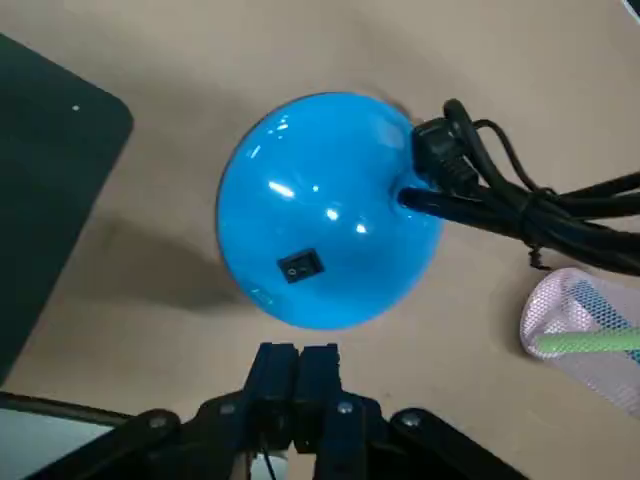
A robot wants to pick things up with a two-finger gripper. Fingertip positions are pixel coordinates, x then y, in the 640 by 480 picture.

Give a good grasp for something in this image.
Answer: [[277, 227], [307, 284]]

